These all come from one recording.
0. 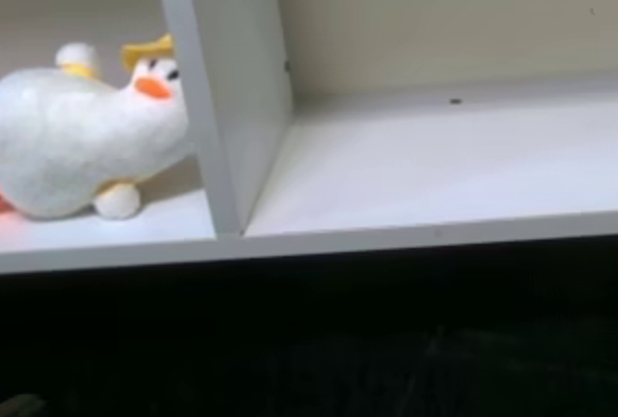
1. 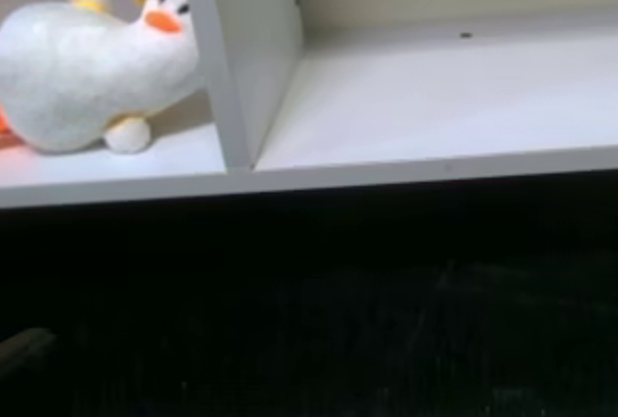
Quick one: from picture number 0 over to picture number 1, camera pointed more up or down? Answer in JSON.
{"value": "down"}
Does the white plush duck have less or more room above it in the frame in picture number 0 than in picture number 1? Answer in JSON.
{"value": "more"}
